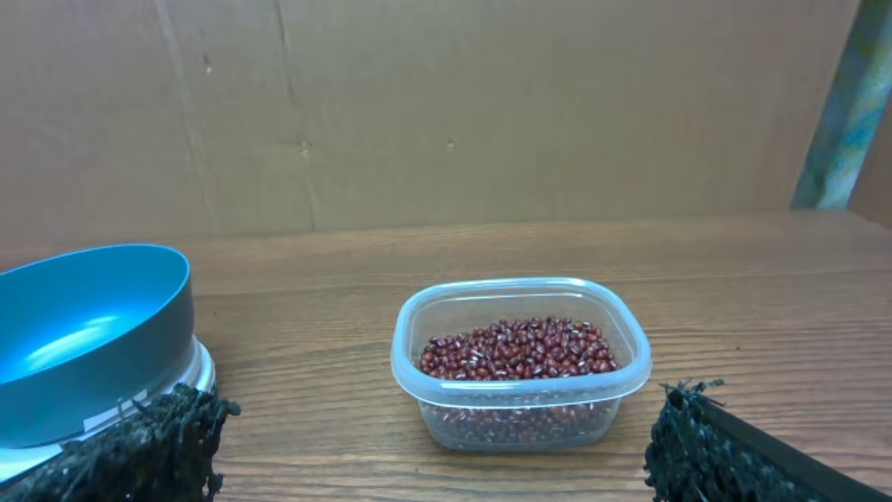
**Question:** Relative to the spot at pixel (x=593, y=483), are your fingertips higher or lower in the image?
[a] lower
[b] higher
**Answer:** b

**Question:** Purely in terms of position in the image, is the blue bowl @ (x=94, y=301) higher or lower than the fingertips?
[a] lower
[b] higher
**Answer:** b

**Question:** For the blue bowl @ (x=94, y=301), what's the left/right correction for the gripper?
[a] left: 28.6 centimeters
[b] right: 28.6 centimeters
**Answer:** a

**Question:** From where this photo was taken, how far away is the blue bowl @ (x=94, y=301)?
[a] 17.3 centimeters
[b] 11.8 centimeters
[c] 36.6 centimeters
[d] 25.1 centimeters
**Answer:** c

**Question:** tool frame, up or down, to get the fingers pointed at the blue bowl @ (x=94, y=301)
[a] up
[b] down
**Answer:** b

